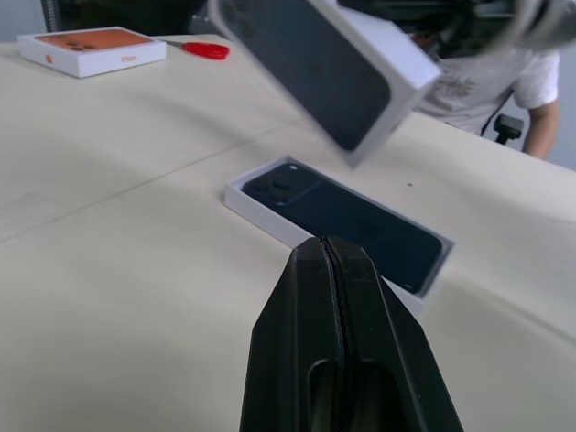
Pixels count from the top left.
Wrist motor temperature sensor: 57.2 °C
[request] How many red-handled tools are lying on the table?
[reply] one
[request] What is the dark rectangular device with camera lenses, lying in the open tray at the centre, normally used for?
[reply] making calls and taking photos
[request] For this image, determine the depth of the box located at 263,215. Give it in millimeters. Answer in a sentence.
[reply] The box located at 263,215 sits 282 mm from the camera.
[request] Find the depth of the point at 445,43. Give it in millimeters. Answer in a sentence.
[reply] The distance between the lens and the point at 445,43 is 228 mm.
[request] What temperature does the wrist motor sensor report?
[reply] 57.2 °C
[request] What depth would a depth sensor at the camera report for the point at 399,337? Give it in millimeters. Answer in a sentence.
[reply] The depth of the point at 399,337 is 63 mm.
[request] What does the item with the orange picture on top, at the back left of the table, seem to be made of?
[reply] cardboard
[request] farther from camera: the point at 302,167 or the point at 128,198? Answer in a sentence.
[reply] In this photo, of the point at 302,167 and the point at 128,198, the more distant one is the point at 302,167.
